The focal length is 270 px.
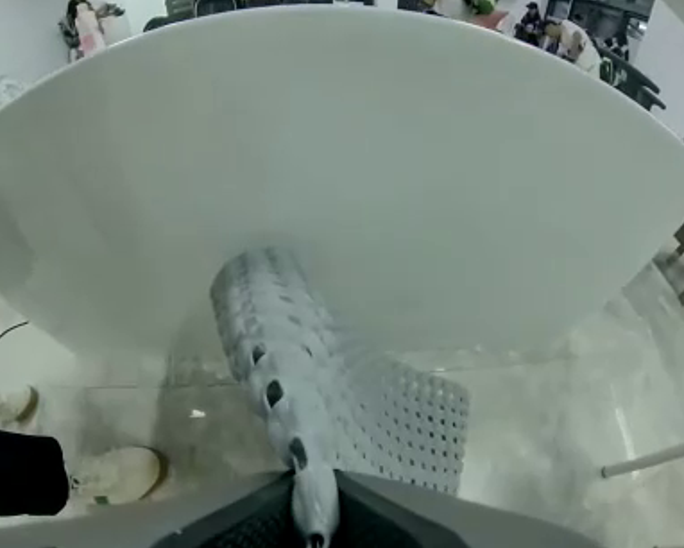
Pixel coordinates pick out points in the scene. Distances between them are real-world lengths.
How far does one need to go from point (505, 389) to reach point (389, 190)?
0.546 m

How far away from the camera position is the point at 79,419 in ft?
1.325

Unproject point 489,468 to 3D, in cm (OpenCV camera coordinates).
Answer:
(31.7, 37.5, 43.0)

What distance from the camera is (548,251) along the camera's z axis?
0.390 meters

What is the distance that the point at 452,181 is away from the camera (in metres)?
0.303

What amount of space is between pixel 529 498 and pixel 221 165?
2.517 feet

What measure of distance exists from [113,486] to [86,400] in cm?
24.4

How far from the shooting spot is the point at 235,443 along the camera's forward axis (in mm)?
431

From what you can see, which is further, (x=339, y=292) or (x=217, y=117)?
(x=339, y=292)

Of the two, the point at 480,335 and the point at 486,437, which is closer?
the point at 486,437

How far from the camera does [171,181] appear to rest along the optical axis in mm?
259

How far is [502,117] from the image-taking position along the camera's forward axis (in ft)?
0.819

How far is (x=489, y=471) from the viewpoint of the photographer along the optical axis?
42.5cm

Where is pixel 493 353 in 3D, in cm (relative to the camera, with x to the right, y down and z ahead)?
(38.3, 18.2, 61.9)

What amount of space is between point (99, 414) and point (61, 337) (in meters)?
0.210

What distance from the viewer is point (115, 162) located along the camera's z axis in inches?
8.94

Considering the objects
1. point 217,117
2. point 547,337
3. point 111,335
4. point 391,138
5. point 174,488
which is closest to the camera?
point 217,117

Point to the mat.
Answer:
[317, 389]

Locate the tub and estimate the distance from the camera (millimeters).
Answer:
[324, 154], 269 millimeters
